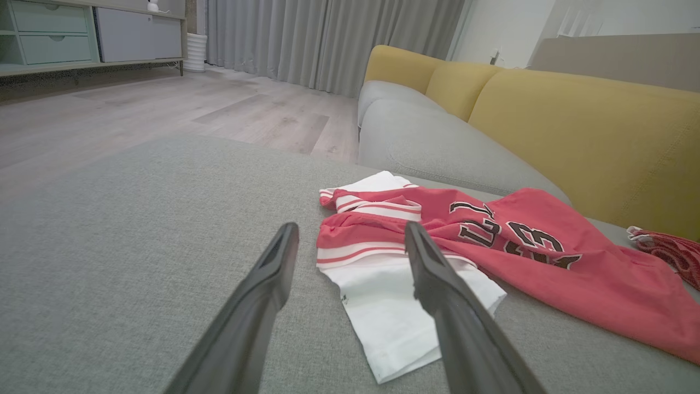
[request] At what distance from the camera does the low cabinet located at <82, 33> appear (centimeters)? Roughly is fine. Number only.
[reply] 147
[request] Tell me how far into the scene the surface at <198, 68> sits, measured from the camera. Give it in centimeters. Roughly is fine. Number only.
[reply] 287
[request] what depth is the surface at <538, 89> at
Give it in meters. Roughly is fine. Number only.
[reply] 1.05
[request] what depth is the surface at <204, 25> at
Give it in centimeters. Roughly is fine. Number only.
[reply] 330
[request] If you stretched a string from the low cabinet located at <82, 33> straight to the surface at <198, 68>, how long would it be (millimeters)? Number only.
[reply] 1488
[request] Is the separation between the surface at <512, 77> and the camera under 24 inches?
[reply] no
